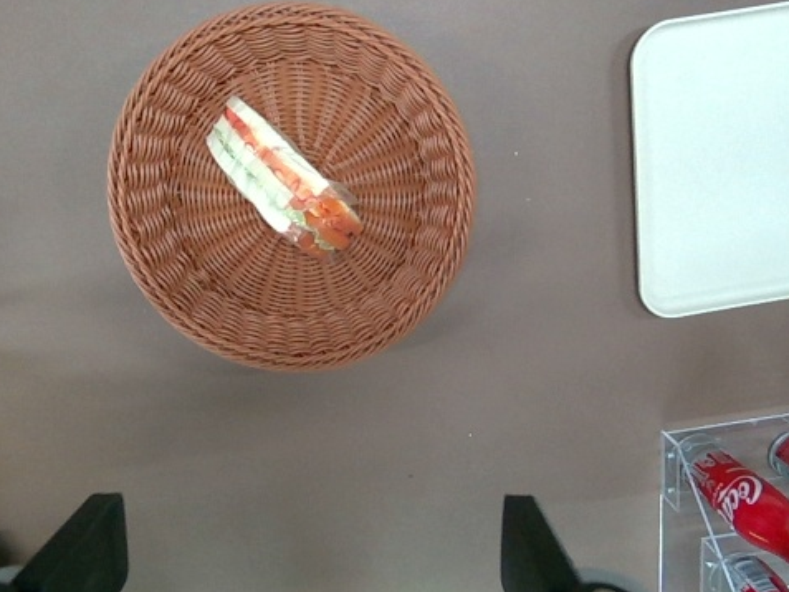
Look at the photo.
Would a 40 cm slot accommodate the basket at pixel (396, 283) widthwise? Yes
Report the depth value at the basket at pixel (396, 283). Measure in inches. About 22.3 in
